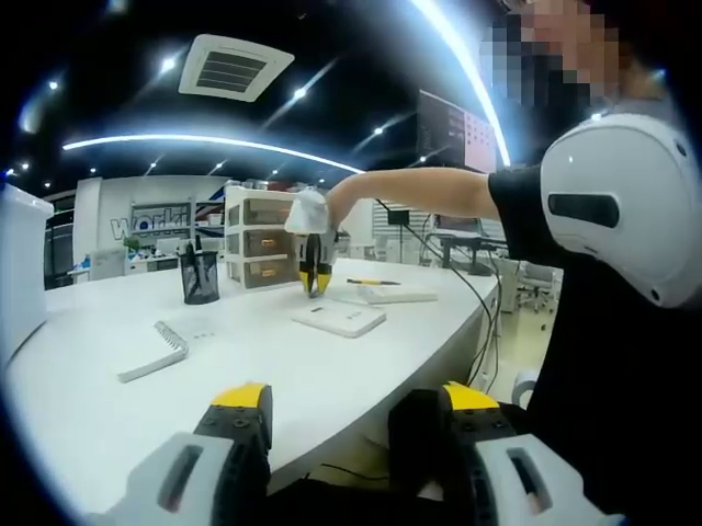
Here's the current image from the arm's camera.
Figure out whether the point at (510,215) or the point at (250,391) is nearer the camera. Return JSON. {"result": "point at (250,391)"}
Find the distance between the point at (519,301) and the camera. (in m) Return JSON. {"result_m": 2.94}
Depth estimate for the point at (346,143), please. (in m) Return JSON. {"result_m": 3.75}
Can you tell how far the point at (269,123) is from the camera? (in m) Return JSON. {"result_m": 2.79}
